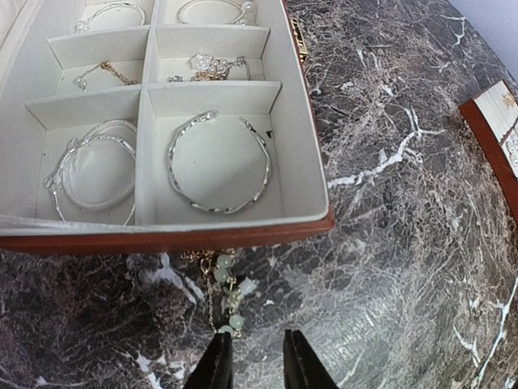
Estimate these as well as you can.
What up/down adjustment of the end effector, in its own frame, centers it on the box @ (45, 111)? 8.0 cm up
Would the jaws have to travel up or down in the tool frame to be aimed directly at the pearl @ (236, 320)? down
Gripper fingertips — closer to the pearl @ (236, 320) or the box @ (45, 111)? the pearl
